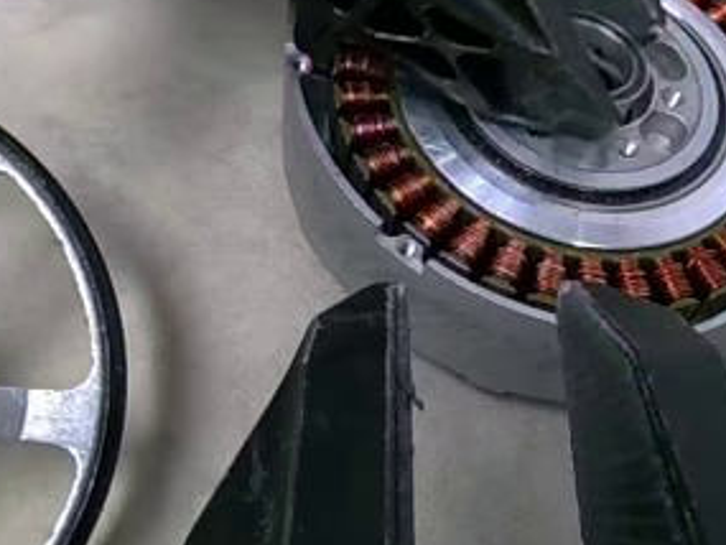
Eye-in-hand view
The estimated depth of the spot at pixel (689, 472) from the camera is 5.7 cm.
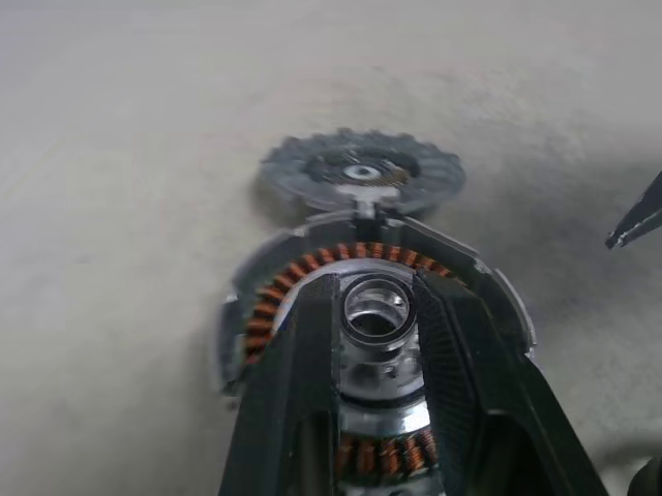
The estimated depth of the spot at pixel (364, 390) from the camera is 9.9 cm.
